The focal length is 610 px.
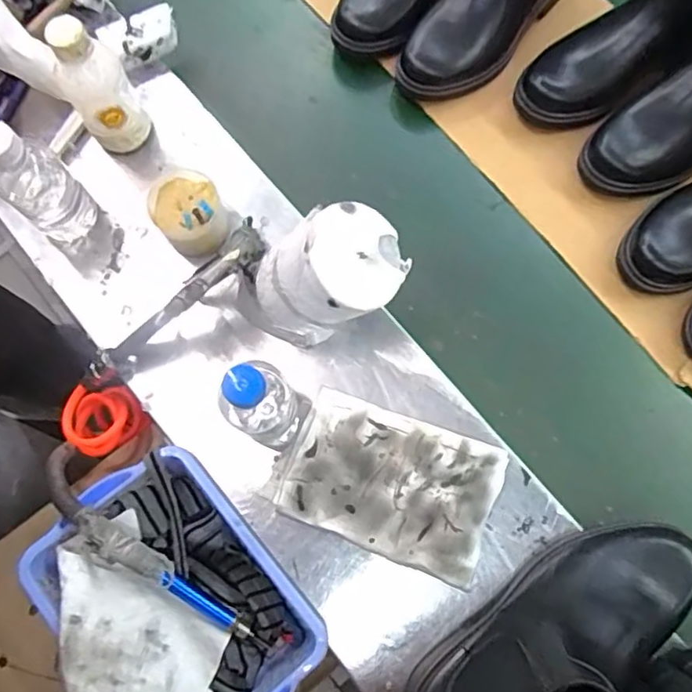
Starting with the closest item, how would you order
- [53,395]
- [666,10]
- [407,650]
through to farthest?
1. [407,650]
2. [666,10]
3. [53,395]

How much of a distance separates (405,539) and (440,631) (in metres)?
0.088

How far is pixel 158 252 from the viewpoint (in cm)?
60.6

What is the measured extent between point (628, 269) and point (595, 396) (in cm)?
12.9

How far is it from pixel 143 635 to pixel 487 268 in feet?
1.513

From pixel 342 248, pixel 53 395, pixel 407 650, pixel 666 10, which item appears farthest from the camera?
pixel 53 395

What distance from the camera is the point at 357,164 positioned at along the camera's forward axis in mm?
664

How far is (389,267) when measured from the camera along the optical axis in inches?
18.32

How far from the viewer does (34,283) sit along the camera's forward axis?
5.027 feet

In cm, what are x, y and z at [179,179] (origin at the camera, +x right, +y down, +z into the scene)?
(-15.5, -15.4, 57.9)

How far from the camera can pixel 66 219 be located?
22.71 inches

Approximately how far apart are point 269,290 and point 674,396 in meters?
0.395

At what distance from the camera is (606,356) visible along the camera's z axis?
0.589 m

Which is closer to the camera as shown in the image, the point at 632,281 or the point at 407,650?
the point at 407,650

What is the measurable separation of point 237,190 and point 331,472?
0.974ft

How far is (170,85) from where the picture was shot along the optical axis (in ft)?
2.163

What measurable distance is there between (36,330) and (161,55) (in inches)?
17.12

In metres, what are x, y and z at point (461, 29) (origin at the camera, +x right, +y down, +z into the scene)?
(0.115, -0.312, 0.621)

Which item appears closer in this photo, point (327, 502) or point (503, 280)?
point (327, 502)

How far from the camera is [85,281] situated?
0.594 meters

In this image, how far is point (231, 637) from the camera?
516 mm

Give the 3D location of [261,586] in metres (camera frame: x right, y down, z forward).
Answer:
(-0.074, 0.211, 0.528)

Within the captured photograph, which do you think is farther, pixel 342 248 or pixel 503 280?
pixel 503 280
